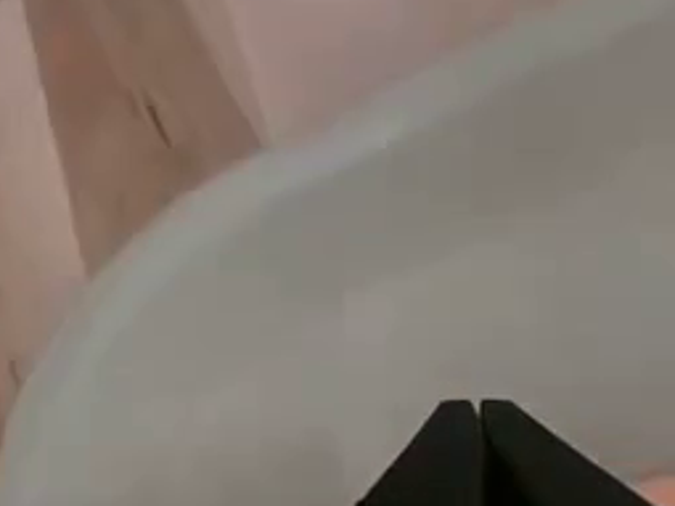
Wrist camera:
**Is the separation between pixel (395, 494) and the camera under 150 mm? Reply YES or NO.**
YES.

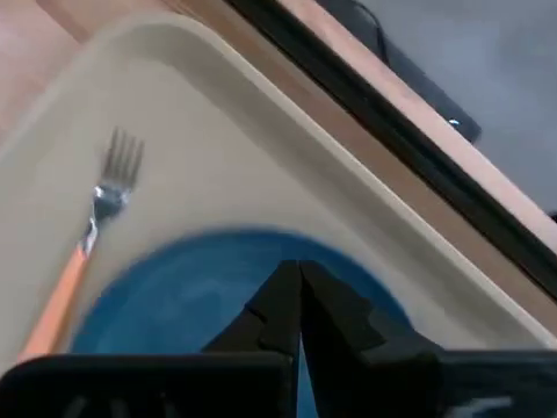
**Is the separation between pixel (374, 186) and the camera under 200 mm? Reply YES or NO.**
NO.

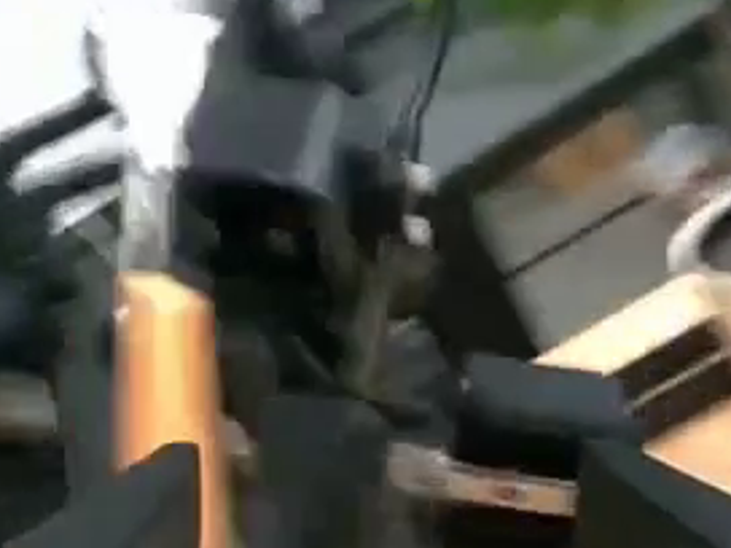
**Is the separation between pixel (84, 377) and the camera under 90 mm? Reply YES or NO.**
NO.

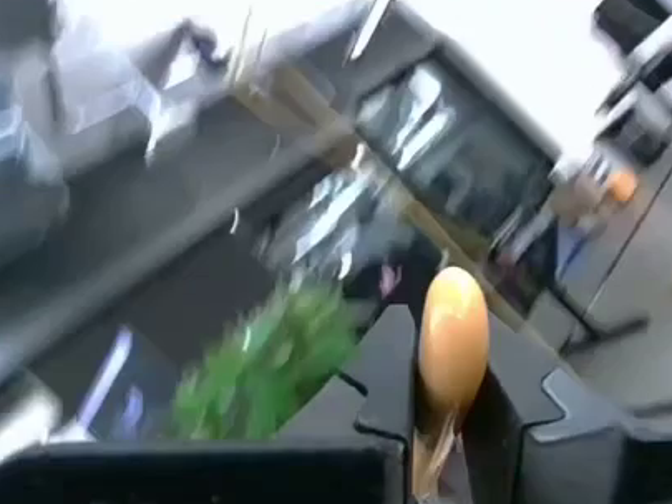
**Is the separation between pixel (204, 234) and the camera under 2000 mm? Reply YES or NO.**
NO.

